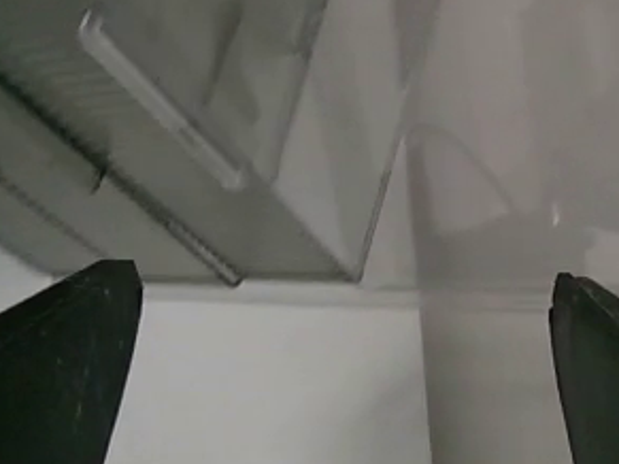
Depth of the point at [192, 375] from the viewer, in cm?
Close to 47.8 cm.
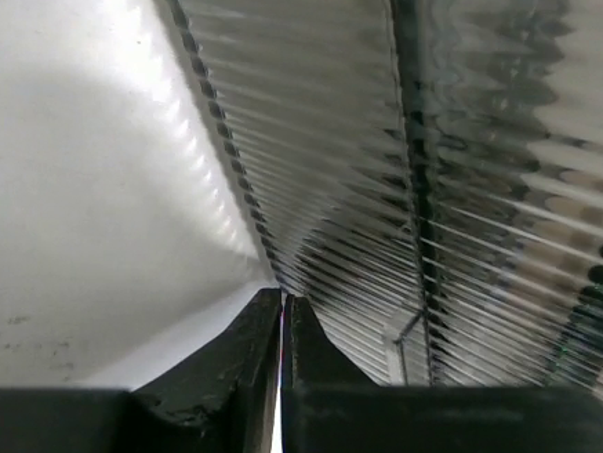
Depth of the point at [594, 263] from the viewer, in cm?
Close to 7.0 cm.
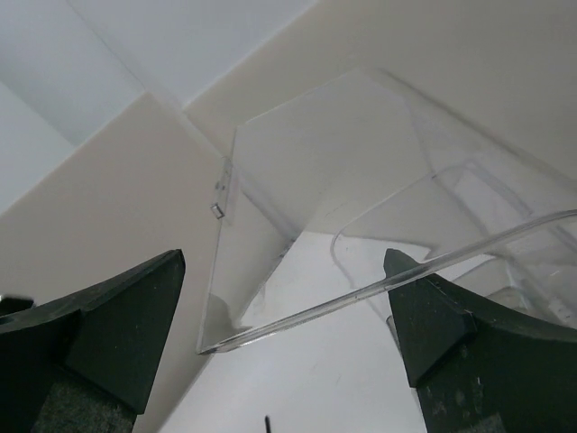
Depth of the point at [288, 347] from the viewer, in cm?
Close to 75.9 cm.
